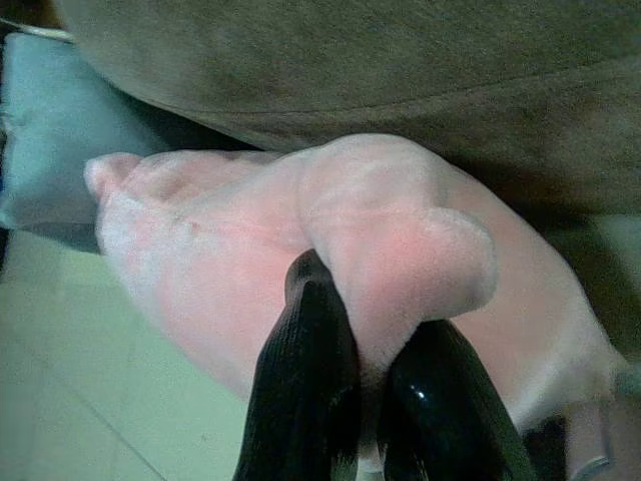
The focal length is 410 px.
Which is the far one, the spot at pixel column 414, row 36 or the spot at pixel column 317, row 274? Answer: the spot at pixel column 414, row 36
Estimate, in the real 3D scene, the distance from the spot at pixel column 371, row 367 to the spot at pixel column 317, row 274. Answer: 1.8 cm
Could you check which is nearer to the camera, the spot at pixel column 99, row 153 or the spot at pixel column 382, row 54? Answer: the spot at pixel column 382, row 54
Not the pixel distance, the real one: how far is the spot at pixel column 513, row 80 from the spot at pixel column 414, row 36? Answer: 4.1 cm
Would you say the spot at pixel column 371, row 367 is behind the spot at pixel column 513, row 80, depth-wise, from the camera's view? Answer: nope
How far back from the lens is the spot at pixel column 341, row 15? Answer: 13.9 cm
